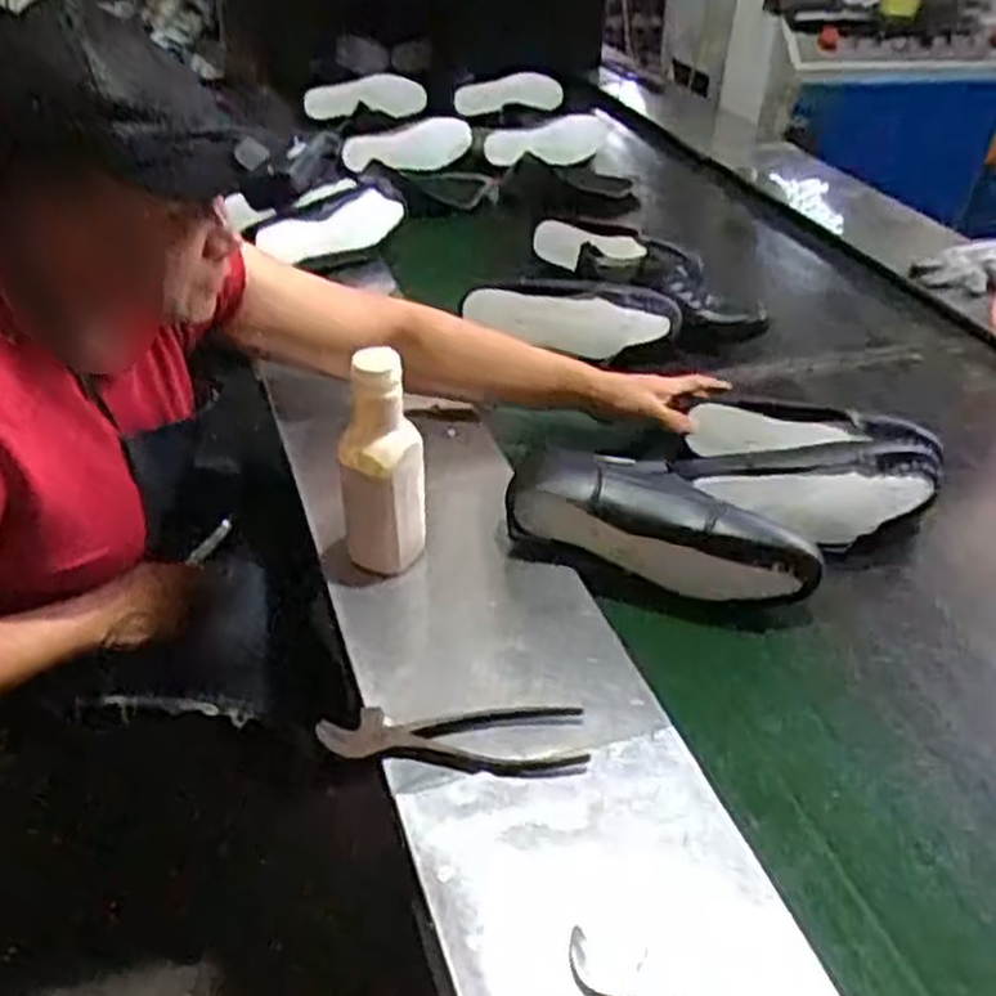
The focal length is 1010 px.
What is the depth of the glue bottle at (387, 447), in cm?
86.9
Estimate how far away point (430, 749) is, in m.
0.738
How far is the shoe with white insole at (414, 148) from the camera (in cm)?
178.0
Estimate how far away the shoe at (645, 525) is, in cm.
92.5
